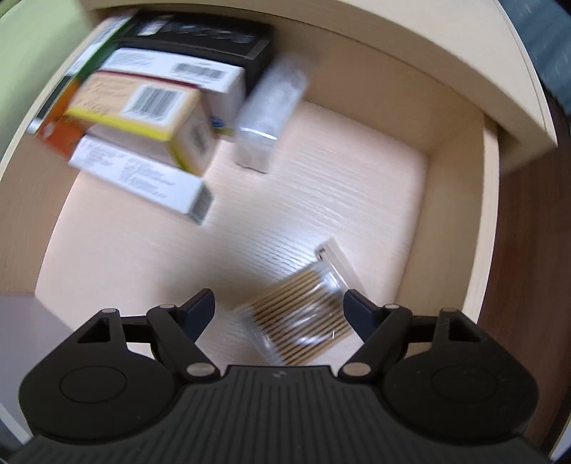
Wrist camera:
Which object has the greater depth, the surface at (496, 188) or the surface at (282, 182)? the surface at (282, 182)
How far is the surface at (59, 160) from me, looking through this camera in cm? 16.3 cm
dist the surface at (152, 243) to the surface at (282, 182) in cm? 10.5 cm
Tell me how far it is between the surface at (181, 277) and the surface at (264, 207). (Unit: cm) 7.7 cm
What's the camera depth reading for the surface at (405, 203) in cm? 19.2 cm
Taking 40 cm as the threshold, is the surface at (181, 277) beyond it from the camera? no
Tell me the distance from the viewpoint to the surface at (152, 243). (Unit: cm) 18.3 cm
